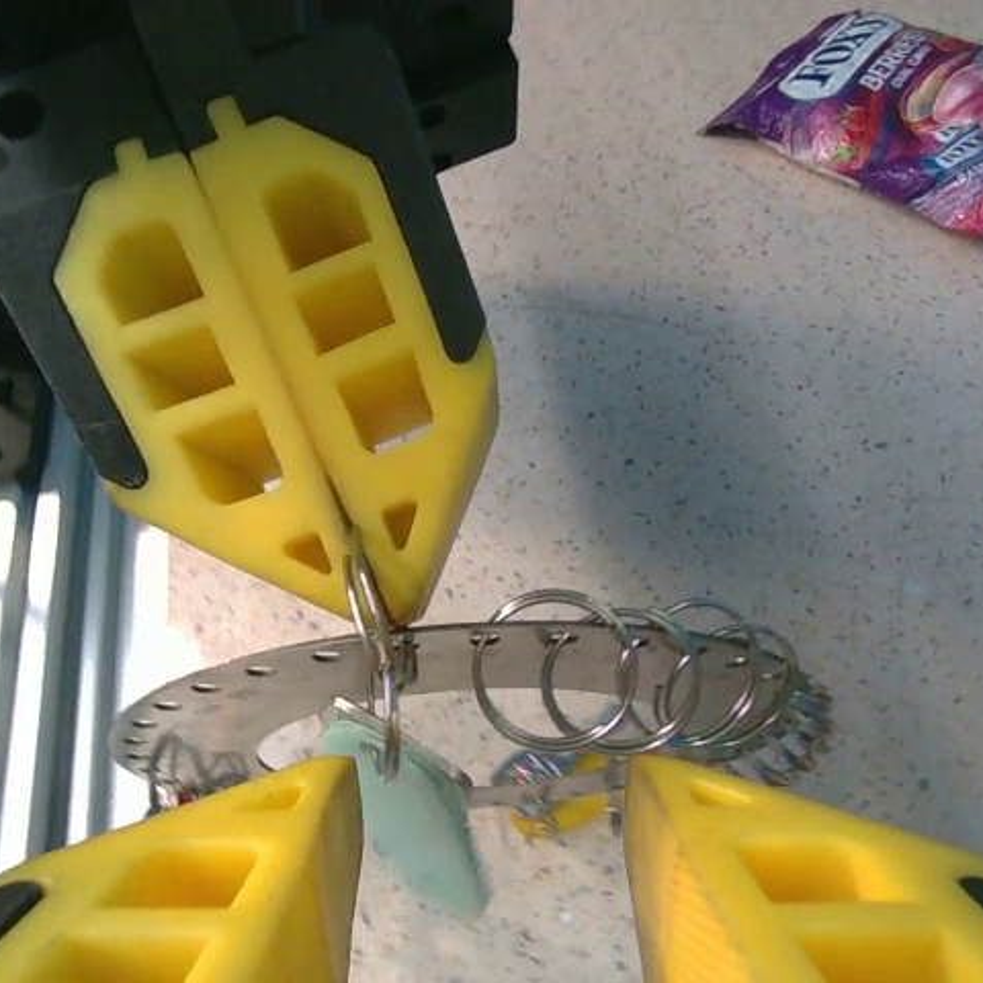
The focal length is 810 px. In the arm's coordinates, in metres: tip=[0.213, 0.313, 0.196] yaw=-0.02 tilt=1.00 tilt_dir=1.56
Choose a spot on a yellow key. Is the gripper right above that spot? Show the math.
Yellow key: at (564, 809)
Spot straight below the gripper: (500, 913)
Offset right in the picture ≈ 0.021 m
Offset up in the picture ≈ 0.030 m
Picture right, in the arm's axes = (cos(yaw), sin(yaw)) = (cos(-0.02), sin(-0.02)) = (1.000, -0.020)
Picture up, in the arm's axes = (-sin(yaw), cos(yaw)) = (0.020, 1.000)
Move = offset right × picture right + offset up × picture up = 0.021 × (1.000, -0.020) + 0.030 × (0.020, 1.000) = (0.022, 0.030) m
New position = tip + move = (0.213, 0.313) + (0.022, 0.030) = (0.235, 0.343) m
Distance to move = √(0.022² + 0.030²) = 0.037 m
Lined up (within 0.02 m)? 0.037 ≥ 0.02, so no
